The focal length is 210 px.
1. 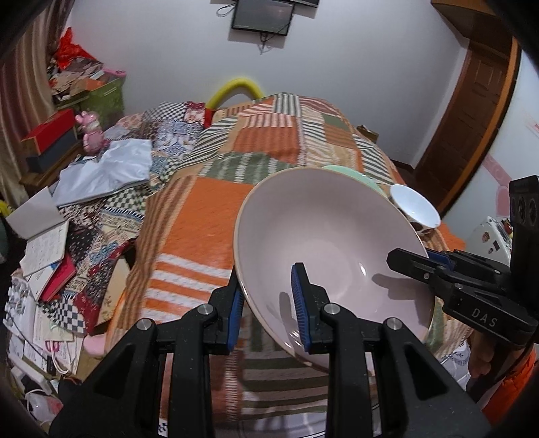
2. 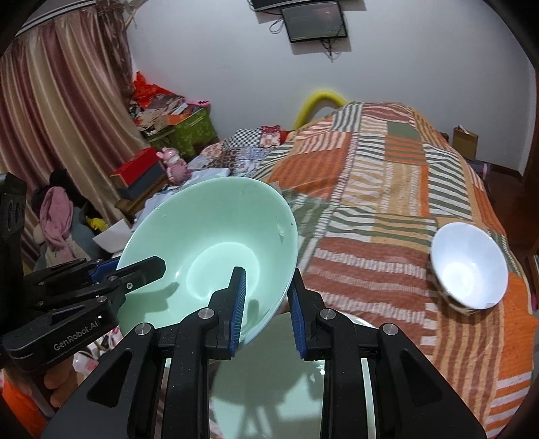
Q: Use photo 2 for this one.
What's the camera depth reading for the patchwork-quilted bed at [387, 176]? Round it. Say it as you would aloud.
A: forty centimetres
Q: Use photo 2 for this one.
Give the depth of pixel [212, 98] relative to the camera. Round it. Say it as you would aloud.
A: one hundred fifty-five centimetres
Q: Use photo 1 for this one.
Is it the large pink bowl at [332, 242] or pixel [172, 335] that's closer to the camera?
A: pixel [172, 335]
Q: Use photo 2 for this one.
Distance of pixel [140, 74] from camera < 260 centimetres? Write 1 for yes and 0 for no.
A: 1
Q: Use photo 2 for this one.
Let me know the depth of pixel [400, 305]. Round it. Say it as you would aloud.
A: twenty centimetres
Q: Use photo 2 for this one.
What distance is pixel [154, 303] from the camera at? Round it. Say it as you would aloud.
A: fourteen centimetres
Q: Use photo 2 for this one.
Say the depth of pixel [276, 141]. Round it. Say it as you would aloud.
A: ninety-nine centimetres
